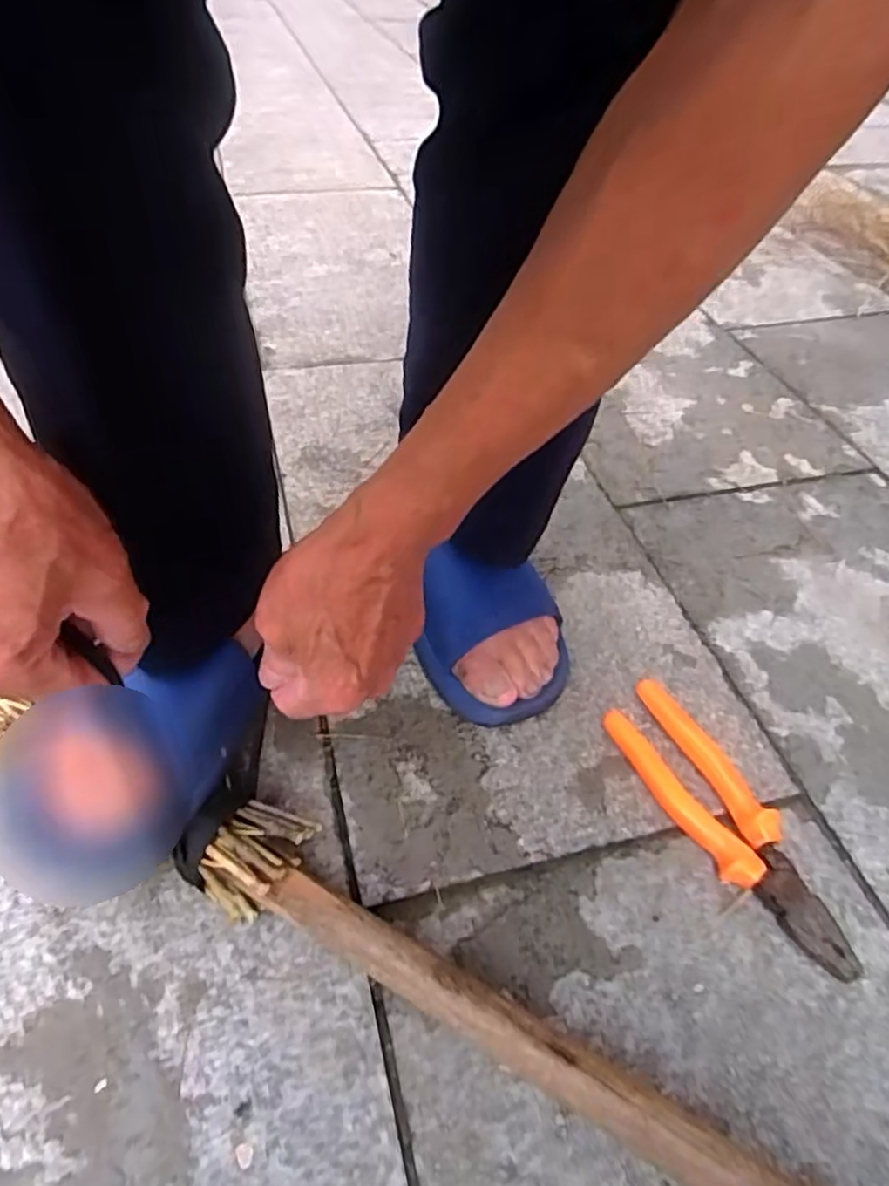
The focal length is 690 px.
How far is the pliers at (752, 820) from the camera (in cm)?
43.8
